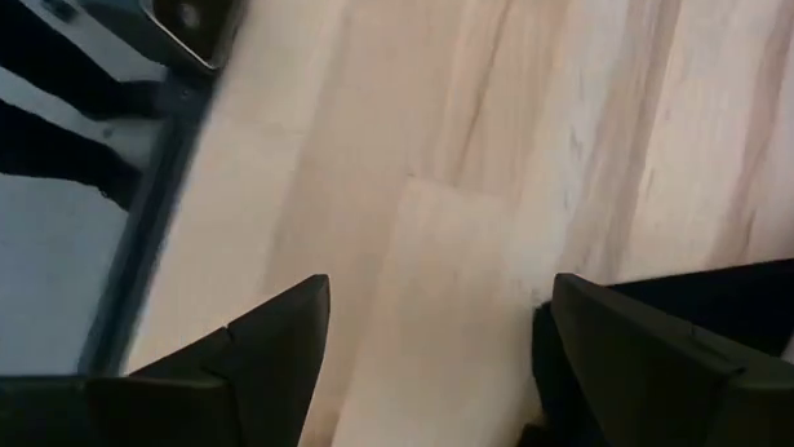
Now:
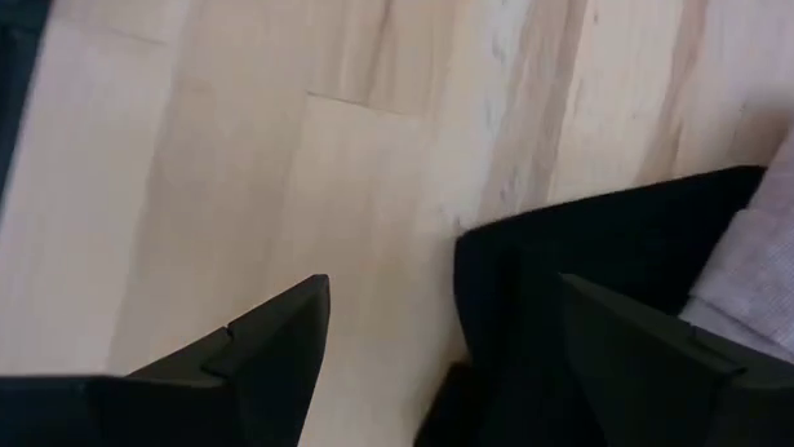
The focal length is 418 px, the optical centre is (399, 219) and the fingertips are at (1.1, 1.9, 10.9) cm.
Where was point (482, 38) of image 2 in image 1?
[561, 129]
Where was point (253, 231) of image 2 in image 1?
[355, 293]
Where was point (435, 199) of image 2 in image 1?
[515, 271]
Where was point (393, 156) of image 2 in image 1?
[478, 232]
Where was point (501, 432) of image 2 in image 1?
out of view
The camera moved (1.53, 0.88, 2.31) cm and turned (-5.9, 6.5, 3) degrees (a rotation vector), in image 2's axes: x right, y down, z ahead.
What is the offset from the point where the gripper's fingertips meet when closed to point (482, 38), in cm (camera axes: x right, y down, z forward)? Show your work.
Match in image 1: (561, 129)
Lens distortion: small
Corrected for the turn = (561, 129) rotated by (5.9, -6.5, -3) degrees = (506, 80)
Parallax in y = 80 - 38 = 42 px
Pixels from centre = 80 - 219 = -139 px
Depth = (focal length × move down - pixels from centre × move ahead) / parallax = (418 × 0.88 - (-139) × 2.31) / 42 = (367.84 - (-321.09)) / 42 = 688.93 / 42 = 16.4 cm
Right of the camera = (x - centre x) × depth / focal length = (482 - 399) × 16.4 / 418 = 3.3 cm
Down from the camera = (y - centre y) × depth / focal length = (38 - 219) × 16.4 / 418 = -7.1 cm
Offset = (right, down, depth) - fingertips = (3.3, -7.1, 16.4) - (1.1, 1.9, 10.9) = (2.2, -9.0, 5.5) cm
Is that point where the fingertips would close? no
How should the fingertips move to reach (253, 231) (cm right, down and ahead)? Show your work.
Match in image 1: (355, 293)
Lens distortion: small
Corrected for the turn = (355, 293) rotated by (5.9, -6.5, -3) degrees = (310, 254)
Parallax in x = 310 - 253 = 57 px
Pixels from centre = 310 - 399 = -89 px
Depth = (focal length × move right - pixels from centre × move ahead) / parallax = (418 × 1.53 - (-89) × 2.31) / 57 = (639.54 - (-205.59)) / 57 = 845.13 / 57 = 14.8 cm
Right of the camera = (x - centre x) × depth / focal length = (253 - 399) × 14.8 / 418 = -5.2 cm
Down from the camera = (y - centre y) × depth / focal length = (231 - 219) × 14.8 / 418 = 0.4 cm
Offset = (right, down, depth) - fingertips = (-5.2, 0.4, 14.8) - (1.1, 1.9, 10.9) = (-6.3, -1.5, 3.9) cm
Is that point where the fingertips would close? no
